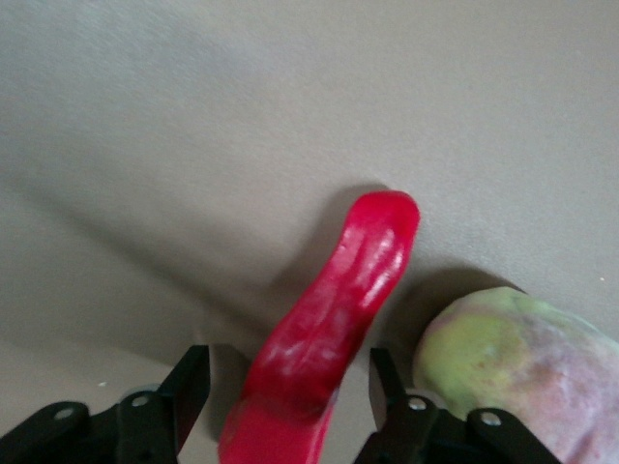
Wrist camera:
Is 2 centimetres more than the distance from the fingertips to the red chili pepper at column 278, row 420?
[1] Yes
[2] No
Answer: 2
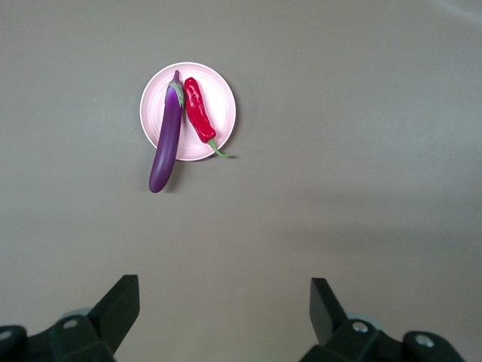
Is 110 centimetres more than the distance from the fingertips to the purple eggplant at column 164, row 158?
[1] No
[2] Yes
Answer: 2
